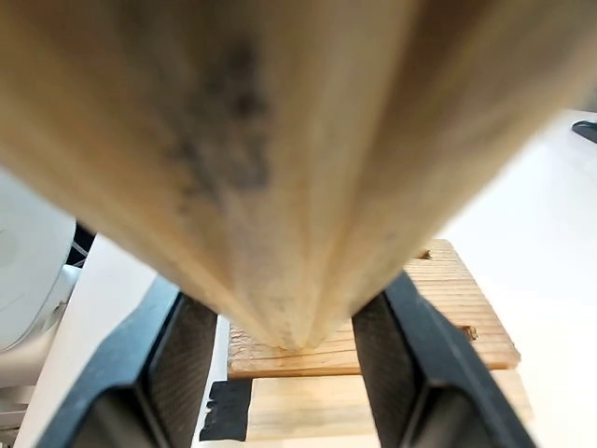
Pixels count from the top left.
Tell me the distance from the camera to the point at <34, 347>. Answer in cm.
22.4 centimetres.
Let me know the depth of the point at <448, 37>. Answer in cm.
3.5 centimetres.
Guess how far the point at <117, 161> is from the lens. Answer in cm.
4.2 centimetres.
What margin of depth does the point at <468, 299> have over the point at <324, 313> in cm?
7.2 centimetres.
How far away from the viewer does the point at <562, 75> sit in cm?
3.9 centimetres.
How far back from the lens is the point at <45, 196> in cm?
4.6 centimetres.
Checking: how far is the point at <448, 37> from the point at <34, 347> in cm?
31.4 centimetres.
